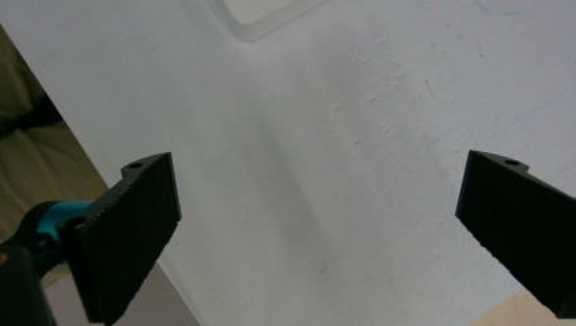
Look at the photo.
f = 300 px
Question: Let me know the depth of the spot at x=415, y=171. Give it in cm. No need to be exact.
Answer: ~22 cm

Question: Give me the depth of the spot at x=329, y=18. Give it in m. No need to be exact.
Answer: ~0.21 m

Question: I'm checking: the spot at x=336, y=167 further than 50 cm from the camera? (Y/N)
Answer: N

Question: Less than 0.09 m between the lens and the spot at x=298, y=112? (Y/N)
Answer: N

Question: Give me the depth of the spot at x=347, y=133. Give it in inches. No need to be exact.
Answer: ~9 in

